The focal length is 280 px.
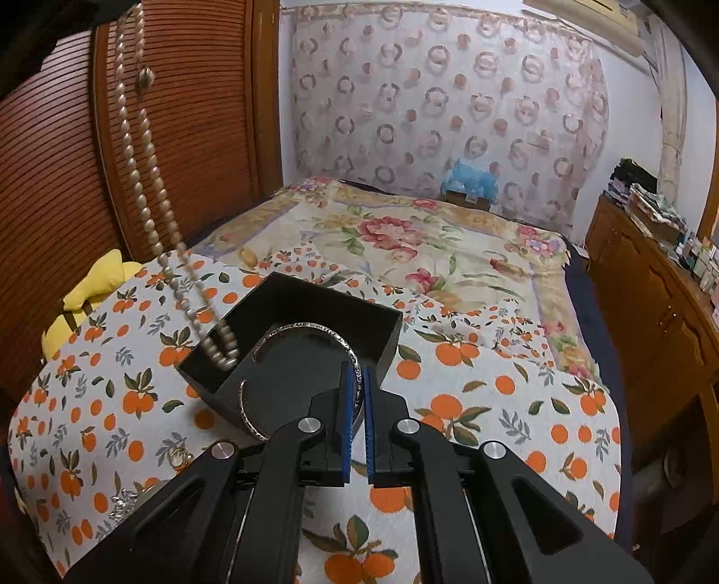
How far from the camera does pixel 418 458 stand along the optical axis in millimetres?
68

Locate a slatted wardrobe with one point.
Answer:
[59,180]

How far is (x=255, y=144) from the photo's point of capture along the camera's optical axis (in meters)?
1.09

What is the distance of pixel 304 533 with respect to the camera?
0.448ft

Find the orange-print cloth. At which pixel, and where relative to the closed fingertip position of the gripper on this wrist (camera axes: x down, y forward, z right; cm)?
(494, 404), offset (5.3, 8.2, 11.9)

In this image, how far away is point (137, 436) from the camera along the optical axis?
0.17m

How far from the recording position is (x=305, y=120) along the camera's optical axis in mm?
1804

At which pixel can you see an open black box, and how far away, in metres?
(315, 310), 0.248 metres

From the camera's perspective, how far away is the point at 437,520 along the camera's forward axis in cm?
4.5

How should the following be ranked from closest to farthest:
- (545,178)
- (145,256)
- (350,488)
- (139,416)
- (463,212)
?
(350,488) < (139,416) < (145,256) < (463,212) < (545,178)

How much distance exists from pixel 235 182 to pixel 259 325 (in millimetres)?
1103

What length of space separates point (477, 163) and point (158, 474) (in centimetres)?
208.4

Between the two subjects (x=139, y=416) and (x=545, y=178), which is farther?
(x=545, y=178)

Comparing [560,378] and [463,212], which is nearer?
[560,378]

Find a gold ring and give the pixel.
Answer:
[178, 458]

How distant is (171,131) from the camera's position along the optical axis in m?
0.66

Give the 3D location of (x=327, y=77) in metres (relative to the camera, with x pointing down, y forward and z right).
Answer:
(-1.652, 1.521, -0.223)

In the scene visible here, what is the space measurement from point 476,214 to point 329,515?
4.219 ft

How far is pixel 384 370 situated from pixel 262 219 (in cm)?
95.5

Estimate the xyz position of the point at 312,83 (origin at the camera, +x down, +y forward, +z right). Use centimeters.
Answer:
(-165.4, 157.9, -34.4)

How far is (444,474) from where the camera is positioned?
0.194ft
